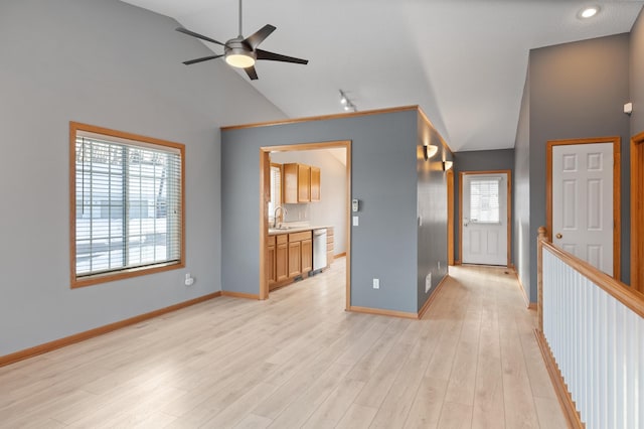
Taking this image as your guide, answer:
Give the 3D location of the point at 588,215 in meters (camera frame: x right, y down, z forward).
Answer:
(3.11, 0.01, 4.24)

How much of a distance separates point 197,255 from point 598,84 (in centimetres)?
528

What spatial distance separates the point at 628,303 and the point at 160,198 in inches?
173

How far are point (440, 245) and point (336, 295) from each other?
200cm

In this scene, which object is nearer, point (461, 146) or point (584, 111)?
point (584, 111)

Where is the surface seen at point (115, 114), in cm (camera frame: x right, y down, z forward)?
(-217, -105, 381)

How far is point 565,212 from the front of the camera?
435cm

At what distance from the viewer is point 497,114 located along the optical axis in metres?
6.06

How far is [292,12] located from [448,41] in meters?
1.87

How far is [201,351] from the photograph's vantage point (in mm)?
3199

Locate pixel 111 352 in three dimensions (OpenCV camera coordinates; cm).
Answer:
(-185, 122, 319)

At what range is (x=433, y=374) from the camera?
2.77 metres

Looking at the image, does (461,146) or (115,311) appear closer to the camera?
(115,311)

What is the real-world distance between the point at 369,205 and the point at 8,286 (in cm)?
349

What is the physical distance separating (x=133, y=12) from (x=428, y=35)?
3333 mm

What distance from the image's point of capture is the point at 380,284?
4.26m

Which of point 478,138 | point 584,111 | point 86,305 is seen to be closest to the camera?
point 86,305

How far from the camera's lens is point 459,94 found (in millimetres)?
5406

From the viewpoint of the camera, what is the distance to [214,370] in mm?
2842

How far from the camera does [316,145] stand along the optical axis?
456 cm

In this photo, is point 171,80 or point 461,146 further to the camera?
point 461,146

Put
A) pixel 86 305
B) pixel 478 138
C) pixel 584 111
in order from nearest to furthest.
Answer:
pixel 86 305, pixel 584 111, pixel 478 138

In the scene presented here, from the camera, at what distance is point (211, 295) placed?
5047 mm
